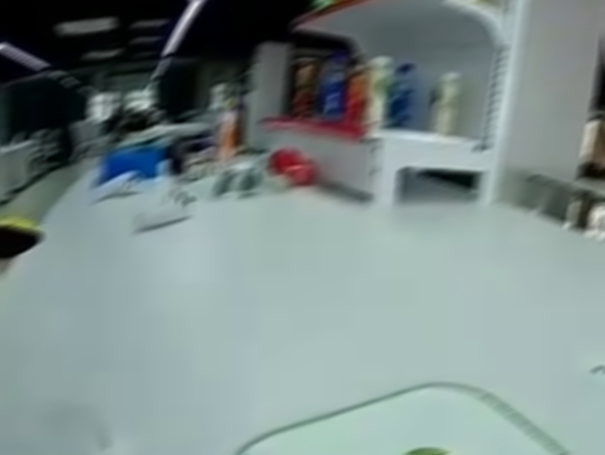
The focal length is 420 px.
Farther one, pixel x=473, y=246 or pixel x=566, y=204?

pixel x=566, y=204

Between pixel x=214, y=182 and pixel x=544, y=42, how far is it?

about 102.2 in

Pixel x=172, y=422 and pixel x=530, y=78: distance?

about 114.3 in

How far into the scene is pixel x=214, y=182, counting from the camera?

about 37.2 in

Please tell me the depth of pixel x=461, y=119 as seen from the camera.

about 41.6 in

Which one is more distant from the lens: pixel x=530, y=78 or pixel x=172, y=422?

pixel x=530, y=78

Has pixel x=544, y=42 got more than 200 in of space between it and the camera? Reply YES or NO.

NO

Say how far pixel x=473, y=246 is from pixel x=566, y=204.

about 107.7 in

